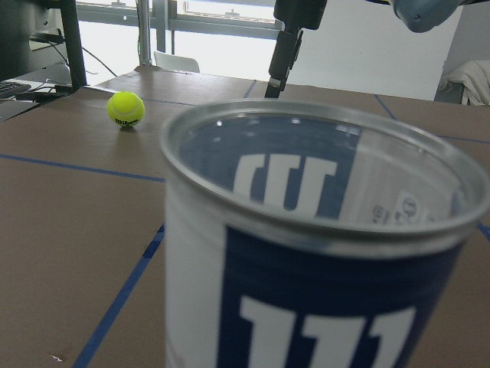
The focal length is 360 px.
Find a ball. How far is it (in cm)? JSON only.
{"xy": [125, 105], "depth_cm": 65.9}
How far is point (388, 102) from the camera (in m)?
1.082
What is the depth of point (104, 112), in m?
0.755
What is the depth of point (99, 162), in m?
0.545
